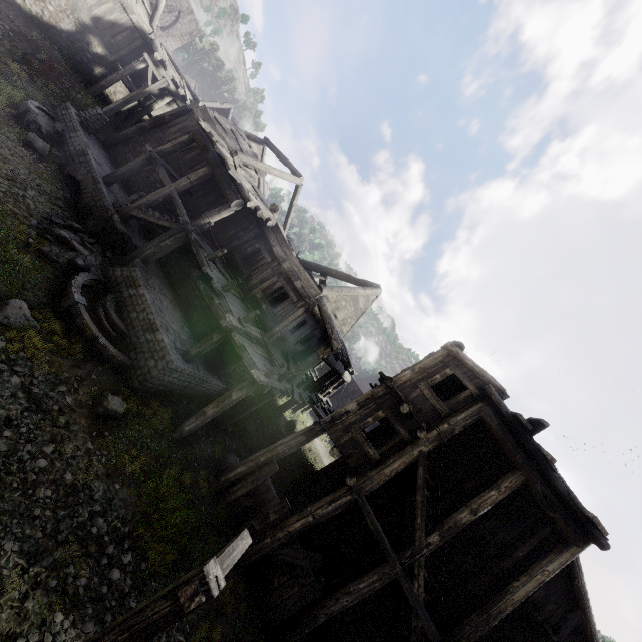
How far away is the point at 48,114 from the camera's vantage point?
15.5 meters

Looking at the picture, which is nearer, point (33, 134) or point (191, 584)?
point (191, 584)

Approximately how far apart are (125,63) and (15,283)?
828 inches

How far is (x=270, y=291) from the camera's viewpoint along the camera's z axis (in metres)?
14.1

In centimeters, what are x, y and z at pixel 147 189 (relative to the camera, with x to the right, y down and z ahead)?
(-911, -695, 1691)

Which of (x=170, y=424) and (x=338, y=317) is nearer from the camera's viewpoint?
(x=170, y=424)

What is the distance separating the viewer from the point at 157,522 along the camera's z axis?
7.96 metres

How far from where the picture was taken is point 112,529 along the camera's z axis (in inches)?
289

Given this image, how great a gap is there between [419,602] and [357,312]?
12.8m

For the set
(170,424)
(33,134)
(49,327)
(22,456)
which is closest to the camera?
(22,456)

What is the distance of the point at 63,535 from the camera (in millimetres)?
6477

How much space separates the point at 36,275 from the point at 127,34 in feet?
66.7

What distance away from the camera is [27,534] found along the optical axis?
601 cm

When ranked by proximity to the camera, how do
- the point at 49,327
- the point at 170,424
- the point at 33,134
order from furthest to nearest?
the point at 33,134
the point at 170,424
the point at 49,327

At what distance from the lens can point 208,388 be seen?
13.0 meters

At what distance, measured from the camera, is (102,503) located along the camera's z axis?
24.5ft

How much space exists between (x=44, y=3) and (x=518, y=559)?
34.6m

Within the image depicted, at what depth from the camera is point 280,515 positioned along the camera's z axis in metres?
10.4

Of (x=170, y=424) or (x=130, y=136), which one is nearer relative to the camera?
(x=170, y=424)

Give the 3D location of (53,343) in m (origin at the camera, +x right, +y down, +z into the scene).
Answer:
(-7.34, 0.62, 8.81)

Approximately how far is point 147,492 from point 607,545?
41.7ft

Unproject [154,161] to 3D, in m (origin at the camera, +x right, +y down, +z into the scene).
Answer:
(-7.42, -7.15, 14.35)

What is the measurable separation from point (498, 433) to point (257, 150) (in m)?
22.6
